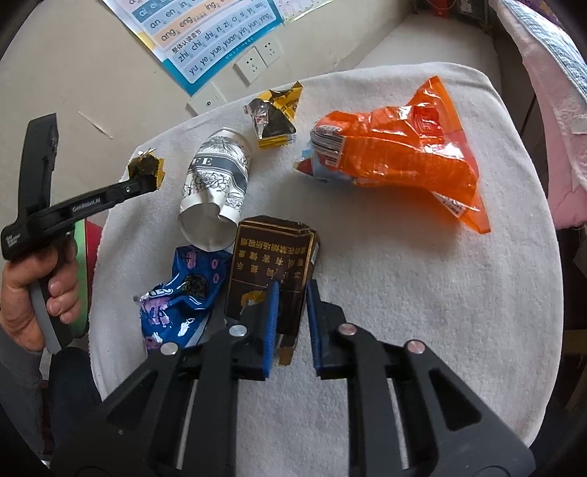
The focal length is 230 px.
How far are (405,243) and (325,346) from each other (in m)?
0.088

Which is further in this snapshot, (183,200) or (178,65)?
(178,65)

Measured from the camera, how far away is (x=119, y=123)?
13.38 inches

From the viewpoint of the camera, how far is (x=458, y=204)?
10.7cm

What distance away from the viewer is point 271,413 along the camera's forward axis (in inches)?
4.61

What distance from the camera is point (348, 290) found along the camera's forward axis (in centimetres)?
13.2

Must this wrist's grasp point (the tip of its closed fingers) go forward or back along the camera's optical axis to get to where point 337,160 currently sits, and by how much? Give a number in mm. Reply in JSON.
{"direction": "back", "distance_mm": 19}

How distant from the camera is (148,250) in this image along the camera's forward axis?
0.212 m

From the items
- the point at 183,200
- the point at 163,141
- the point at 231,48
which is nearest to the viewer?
the point at 183,200

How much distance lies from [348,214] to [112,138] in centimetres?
50.7

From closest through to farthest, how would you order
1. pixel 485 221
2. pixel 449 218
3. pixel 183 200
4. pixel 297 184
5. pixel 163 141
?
pixel 485 221, pixel 449 218, pixel 183 200, pixel 297 184, pixel 163 141

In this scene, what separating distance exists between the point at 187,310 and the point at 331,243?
0.106m

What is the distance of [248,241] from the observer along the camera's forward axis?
0.445 ft

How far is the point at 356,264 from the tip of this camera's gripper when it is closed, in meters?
0.042

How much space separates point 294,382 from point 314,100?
239 millimetres

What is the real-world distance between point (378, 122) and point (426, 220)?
0.069 m

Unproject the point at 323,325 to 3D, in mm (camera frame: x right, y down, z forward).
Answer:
(12, 37, 82)

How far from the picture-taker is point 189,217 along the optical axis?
149 millimetres

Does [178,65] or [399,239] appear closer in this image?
[399,239]

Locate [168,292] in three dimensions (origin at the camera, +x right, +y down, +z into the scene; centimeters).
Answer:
(-7.9, 4.0, 12.5)

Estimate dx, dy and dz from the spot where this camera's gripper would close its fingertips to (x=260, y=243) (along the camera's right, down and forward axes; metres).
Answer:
(-0.020, -0.029, 0.004)

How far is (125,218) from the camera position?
254 millimetres

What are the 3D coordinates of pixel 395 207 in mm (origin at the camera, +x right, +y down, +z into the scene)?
(68, -15, 138)

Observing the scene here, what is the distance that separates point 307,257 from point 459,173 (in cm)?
10.5

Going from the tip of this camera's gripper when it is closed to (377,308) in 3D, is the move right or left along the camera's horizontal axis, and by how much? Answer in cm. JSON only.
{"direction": "right", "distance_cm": 5.0}

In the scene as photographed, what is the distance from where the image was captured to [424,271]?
0.118m
